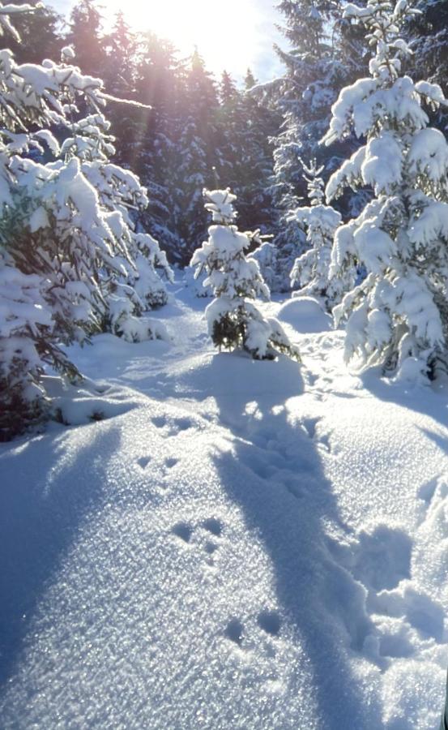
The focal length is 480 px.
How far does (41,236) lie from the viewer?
409 cm

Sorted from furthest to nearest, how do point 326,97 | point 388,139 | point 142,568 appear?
1. point 326,97
2. point 388,139
3. point 142,568

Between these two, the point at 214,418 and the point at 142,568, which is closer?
the point at 142,568

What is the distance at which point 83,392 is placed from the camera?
4.88 meters

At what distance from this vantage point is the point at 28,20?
942 inches

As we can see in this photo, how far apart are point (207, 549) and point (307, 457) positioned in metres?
1.68

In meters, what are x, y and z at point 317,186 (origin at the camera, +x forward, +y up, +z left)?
(15.41, 5.67, -2.97)

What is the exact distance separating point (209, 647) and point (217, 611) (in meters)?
0.20

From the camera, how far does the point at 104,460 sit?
11.0ft

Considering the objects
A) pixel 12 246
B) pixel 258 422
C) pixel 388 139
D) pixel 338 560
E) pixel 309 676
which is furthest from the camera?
pixel 388 139

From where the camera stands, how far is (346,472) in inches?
150

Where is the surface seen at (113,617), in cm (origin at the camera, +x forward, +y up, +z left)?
(209, -109, 48)

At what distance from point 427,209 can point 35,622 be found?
641 centimetres

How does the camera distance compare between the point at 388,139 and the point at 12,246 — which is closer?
the point at 12,246

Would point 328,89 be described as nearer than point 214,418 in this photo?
No

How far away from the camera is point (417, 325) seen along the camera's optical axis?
647cm

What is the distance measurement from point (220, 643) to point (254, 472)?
1.74 m

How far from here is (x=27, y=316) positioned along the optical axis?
12.3ft

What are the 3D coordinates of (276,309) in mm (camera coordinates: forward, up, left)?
(14461, 1659, -1575)

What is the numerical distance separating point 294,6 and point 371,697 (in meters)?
29.3

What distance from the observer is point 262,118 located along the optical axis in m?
33.4

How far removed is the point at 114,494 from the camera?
9.78 feet

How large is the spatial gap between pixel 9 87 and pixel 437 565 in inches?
191
